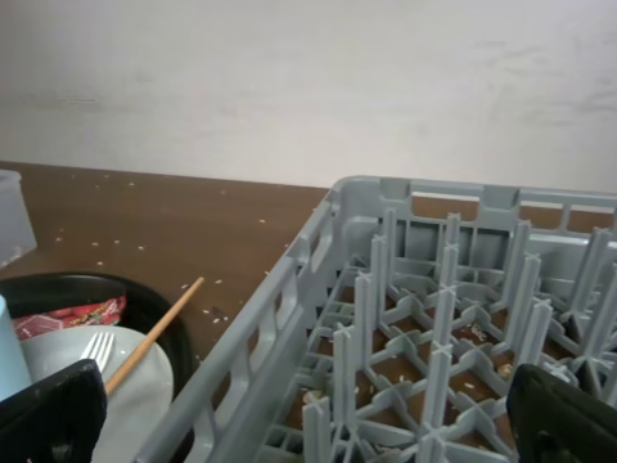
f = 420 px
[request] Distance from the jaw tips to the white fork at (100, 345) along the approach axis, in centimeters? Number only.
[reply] 20.1
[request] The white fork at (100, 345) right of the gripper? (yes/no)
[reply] No.
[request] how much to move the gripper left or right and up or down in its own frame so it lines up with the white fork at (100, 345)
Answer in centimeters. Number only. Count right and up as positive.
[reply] -16.7, -15.8
